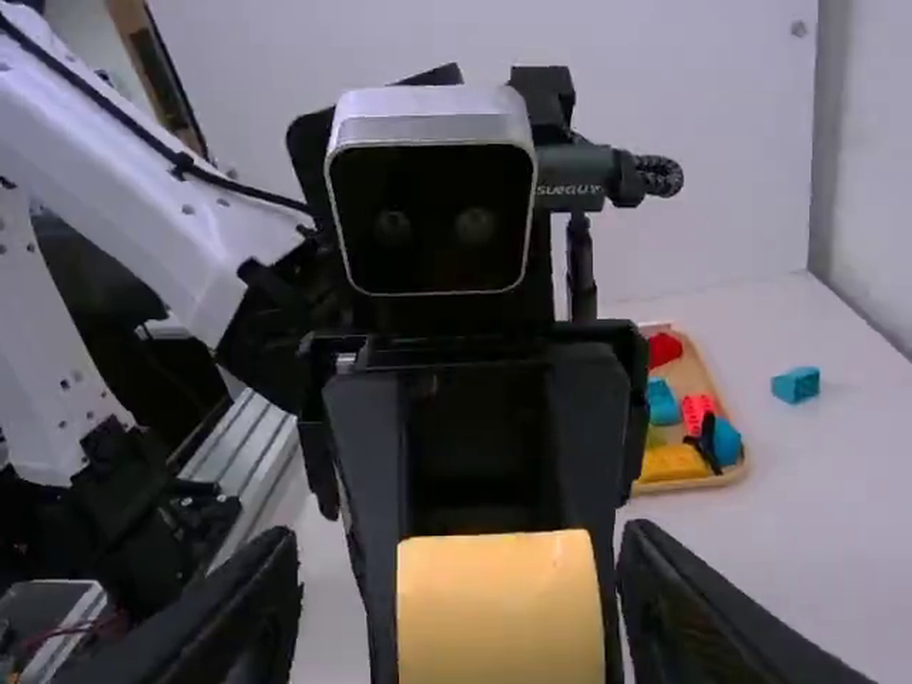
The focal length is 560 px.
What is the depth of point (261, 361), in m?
0.255
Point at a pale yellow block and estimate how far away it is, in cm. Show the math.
Location: (495, 609)
Opposite edges: (398, 607), (600, 607)
Apparent size = 600 − 398 = 202 px
True size ≈ 3.2 cm
Depth = focal length × true size / apparent size = 560 × 3.2 / 202 = 8.9 cm
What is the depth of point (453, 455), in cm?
15.5
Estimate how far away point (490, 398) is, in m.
0.148
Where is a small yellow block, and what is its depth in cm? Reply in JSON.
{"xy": [673, 462], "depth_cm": 48.8}
